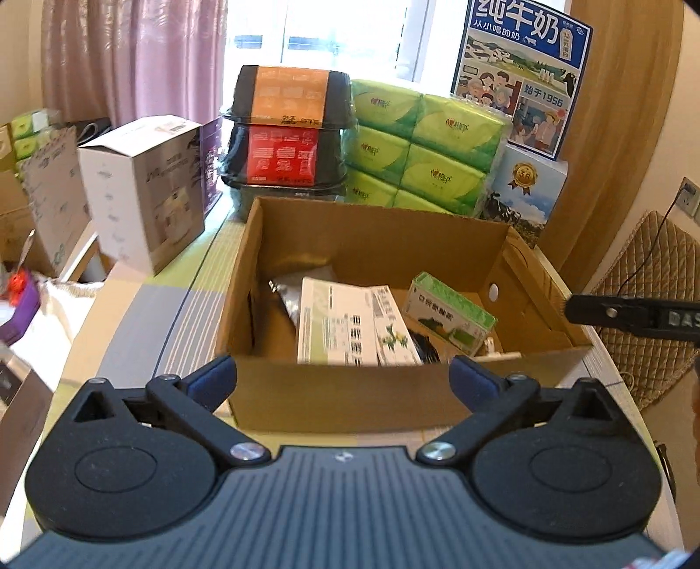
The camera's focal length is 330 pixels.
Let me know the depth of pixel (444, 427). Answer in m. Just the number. 0.31
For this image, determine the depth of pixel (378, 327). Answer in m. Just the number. 0.33
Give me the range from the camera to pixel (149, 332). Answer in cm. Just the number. 34
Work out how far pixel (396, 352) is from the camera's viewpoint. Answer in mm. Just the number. 307
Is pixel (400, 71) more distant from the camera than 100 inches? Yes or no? no
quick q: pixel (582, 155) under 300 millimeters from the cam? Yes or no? no
